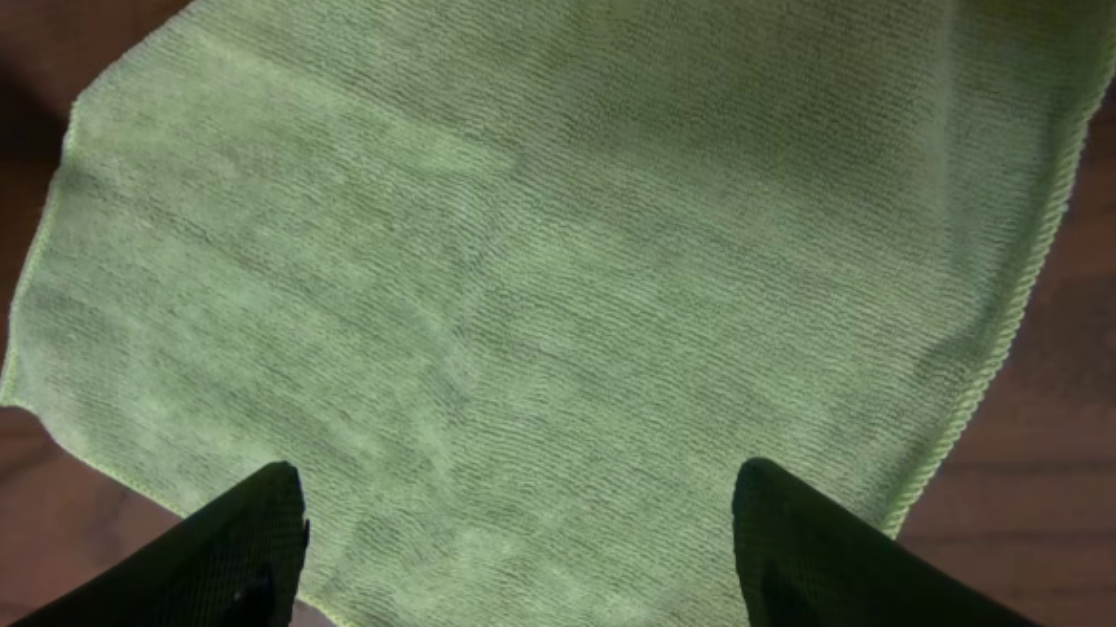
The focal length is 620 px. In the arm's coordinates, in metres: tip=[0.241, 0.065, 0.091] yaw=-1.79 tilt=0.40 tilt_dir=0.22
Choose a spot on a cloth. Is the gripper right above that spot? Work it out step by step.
Cloth: pixel (543, 224)
Going straight down, the gripper lands at: (568, 368)
Error right in the picture: about -0.008 m
Error up in the picture: about 0.045 m
Picture right, in the arm's axes = (cos(yaw), sin(yaw)) = (cos(-1.79), sin(-1.79)) = (-0.217, -0.976)
Picture up, in the arm's axes = (-sin(yaw), cos(yaw)) = (0.976, -0.217)
Move = error right * picture right + error up * picture up = -0.008 * (-0.217, -0.976) + 0.045 * (0.976, -0.217) = (0.046, -0.002) m
New position = tip + move = (0.241, 0.065) + (0.046, -0.002) = (0.287, 0.063) m
Length of the move = sqrt(0.046^2 + (-0.002)^2) = 0.046 m
Lined up (within 0.02 m)? 0.046 >= 0.02, so no
